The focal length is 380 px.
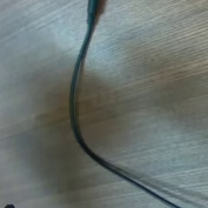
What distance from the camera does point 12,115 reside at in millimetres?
478

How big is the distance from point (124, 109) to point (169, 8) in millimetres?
108

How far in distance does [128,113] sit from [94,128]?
45 mm

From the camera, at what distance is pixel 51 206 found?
1.482ft

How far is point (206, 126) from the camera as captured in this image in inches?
13.00

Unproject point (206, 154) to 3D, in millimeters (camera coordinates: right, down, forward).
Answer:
(91, 46, 332)

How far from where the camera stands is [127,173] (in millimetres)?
386

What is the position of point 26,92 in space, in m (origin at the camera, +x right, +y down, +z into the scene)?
(-0.082, -0.014, 0.461)

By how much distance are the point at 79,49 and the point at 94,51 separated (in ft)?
0.064

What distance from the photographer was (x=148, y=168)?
14.59 inches

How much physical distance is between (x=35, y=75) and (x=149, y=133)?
0.154 metres

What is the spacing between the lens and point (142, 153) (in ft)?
1.226

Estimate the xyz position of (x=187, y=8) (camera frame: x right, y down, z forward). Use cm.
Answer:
(7.4, -8.5, 33.3)

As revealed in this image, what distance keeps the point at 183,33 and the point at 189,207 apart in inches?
6.29

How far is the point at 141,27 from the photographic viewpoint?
0.363 metres

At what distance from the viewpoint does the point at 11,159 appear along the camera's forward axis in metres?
0.484

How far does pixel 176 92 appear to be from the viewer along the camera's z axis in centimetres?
34.6
